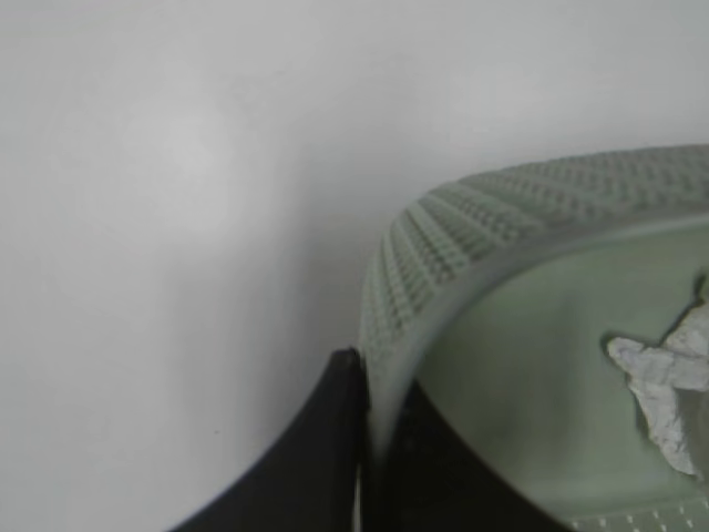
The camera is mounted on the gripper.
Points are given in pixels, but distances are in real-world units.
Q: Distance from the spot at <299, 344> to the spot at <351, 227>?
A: ~0.056 metres
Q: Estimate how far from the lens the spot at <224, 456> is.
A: It's about 0.244 metres away.
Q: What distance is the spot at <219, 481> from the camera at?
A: It's roughly 0.246 metres from the lens.
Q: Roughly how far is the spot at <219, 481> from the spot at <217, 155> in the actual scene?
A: The distance is about 0.144 metres.
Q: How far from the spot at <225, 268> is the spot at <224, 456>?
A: About 0.085 metres, straight-line.
